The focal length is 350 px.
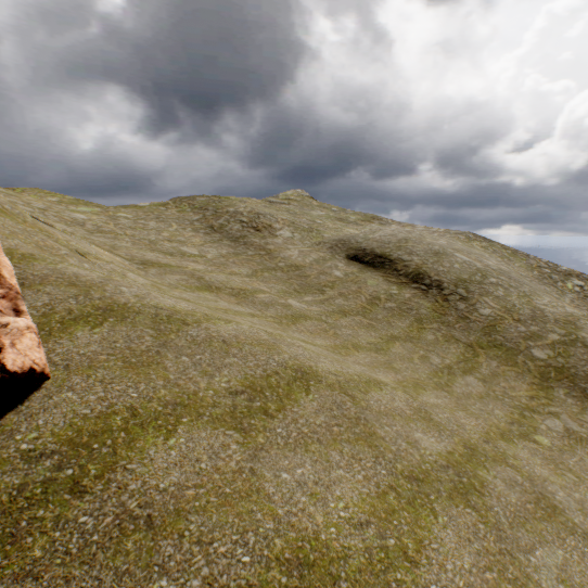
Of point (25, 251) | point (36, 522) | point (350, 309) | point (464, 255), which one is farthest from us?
point (464, 255)

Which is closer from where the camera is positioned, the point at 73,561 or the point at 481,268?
the point at 73,561

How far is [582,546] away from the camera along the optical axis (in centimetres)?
657

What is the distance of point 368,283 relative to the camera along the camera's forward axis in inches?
881

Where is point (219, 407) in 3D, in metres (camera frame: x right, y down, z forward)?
(-1.31, 2.04, 6.24)

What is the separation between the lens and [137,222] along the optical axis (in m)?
26.8

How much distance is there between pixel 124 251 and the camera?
17.9 meters

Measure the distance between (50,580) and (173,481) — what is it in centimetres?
145

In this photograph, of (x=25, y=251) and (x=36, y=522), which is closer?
(x=36, y=522)

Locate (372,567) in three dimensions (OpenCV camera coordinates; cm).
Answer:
(101, 351, 428)

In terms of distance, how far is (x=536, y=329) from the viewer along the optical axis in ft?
58.0

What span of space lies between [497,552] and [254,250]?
22326 millimetres

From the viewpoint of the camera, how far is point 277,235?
30.1m

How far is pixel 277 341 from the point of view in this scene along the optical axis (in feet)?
31.1

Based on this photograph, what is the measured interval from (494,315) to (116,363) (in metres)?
19.1

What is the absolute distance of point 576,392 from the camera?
1394 cm

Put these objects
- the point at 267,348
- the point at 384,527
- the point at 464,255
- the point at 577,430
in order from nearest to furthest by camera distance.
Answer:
the point at 384,527, the point at 267,348, the point at 577,430, the point at 464,255

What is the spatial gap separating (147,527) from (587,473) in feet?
39.9

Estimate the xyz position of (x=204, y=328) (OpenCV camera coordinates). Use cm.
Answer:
(-211, 83, 838)

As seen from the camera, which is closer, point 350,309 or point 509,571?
point 509,571

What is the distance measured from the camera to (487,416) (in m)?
11.6

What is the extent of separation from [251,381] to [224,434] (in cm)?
157

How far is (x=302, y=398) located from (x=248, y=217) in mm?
26051
